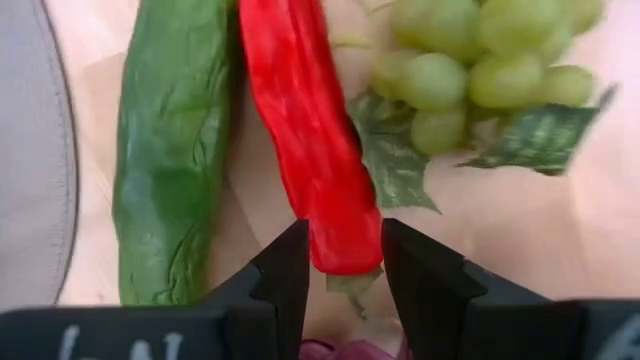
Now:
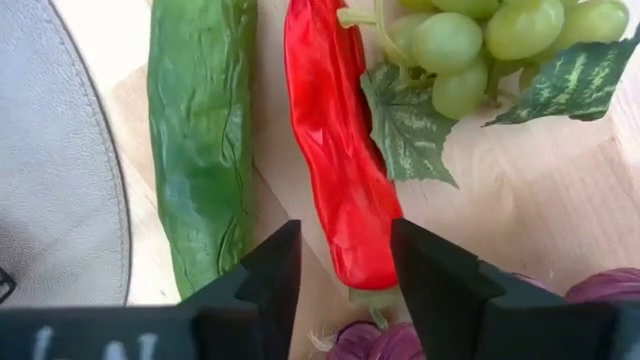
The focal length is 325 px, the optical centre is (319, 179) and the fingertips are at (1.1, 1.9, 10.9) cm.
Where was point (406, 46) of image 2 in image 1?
[395, 80]
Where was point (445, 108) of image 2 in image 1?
[423, 143]
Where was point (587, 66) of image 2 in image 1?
[553, 126]
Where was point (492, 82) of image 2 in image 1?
[469, 126]
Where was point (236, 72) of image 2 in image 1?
[221, 75]
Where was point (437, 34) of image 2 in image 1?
[425, 72]
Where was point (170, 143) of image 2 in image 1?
[138, 137]
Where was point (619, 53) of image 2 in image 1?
[580, 118]
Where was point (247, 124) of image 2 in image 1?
[224, 131]
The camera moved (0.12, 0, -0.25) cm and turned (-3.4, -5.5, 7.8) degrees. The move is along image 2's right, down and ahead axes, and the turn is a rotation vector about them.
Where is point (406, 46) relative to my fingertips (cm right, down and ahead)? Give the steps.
Same point in image 1: (395, 80)
Lens distortion: small
Without the rotation = (395, 80) rotated by (3.4, 5.5, -7.8) degrees = (414, 44)
Disparity in x = 414 - 406 = 8 px, too small to triangulate
Estimated depth ≈ 10.2 cm
Right of the camera = (x - centre x) * depth / focal length = (406 - 319) * 10.2 / 325 = 2.7 cm
Down from the camera = (y - centre y) * depth / focal length = (46 - 179) * 10.2 / 325 = -4.2 cm
From the fingertips = (right, down, depth) - fingertips = (2.7, -4.2, 10.2) - (1.1, 1.9, 10.9) = (1.6, -6.1, -0.7) cm
Would closing now pinch that exact spot? no
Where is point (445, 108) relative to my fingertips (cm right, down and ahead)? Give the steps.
Same point in image 1: (423, 143)
Lens distortion: small
Without the rotation = (423, 143) rotated by (3.4, 5.5, -7.8) degrees = (452, 105)
Disparity in x = 452 - 445 = 7 px, too small to triangulate
Estimated depth ≈ 11.3 cm
Right of the camera = (x - centre x) * depth / focal length = (445 - 319) * 11.3 / 325 = 4.4 cm
Down from the camera = (y - centre y) * depth / focal length = (108 - 179) * 11.3 / 325 = -2.5 cm
From the fingertips = (right, down, depth) - fingertips = (4.4, -2.5, 11.3) - (1.1, 1.9, 10.9) = (3.3, -4.4, 0.4) cm
Would closing now pinch that exact spot? no
